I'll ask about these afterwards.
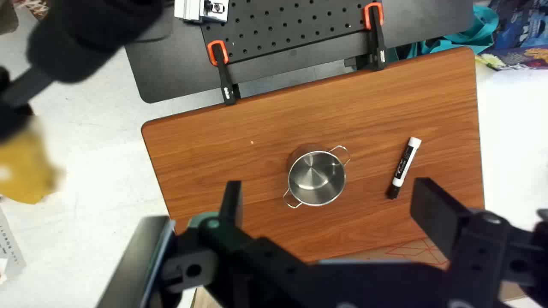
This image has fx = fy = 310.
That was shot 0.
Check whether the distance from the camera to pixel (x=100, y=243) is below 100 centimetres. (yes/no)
No.
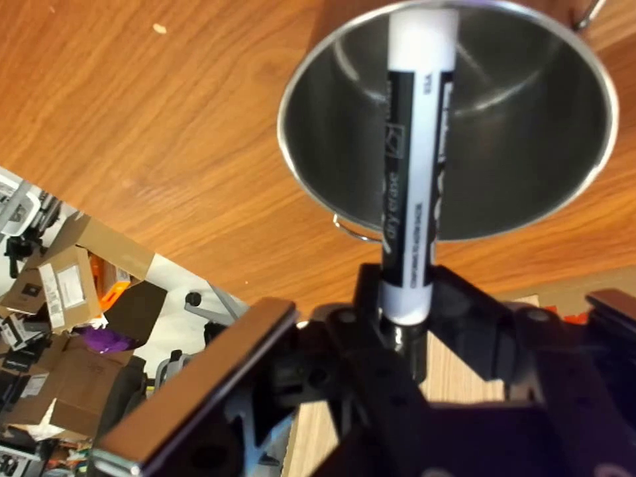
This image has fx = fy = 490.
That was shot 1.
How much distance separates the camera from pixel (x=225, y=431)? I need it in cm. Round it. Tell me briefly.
About 9 centimetres.
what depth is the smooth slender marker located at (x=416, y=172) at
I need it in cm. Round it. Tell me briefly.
About 13 centimetres.
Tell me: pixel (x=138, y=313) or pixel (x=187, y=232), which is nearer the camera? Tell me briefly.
Looks like pixel (x=187, y=232).
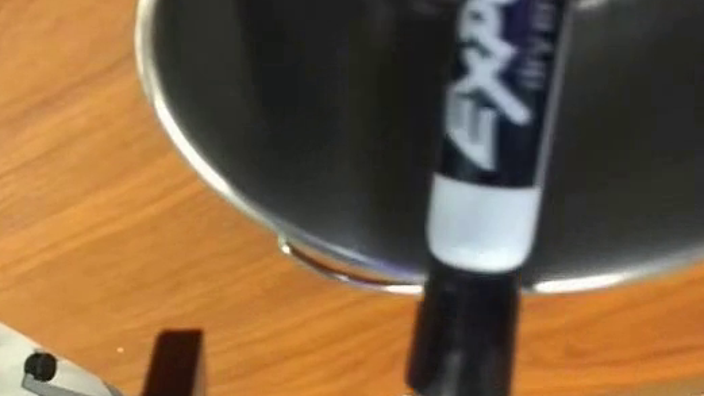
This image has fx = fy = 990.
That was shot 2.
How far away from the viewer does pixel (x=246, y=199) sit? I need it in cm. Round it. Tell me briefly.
18 centimetres, roughly.
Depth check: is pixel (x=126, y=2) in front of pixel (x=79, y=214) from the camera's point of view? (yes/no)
Yes.
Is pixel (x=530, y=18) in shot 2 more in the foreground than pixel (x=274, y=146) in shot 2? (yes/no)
Yes.
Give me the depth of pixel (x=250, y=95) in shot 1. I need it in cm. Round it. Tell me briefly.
24 centimetres from the camera.
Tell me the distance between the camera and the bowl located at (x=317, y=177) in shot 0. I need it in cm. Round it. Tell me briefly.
Roughly 58 centimetres.
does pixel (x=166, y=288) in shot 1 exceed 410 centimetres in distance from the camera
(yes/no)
No.
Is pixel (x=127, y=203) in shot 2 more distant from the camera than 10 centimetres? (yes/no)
Yes.
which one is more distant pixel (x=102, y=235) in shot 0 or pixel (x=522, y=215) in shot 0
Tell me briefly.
That's pixel (x=102, y=235) in shot 0.
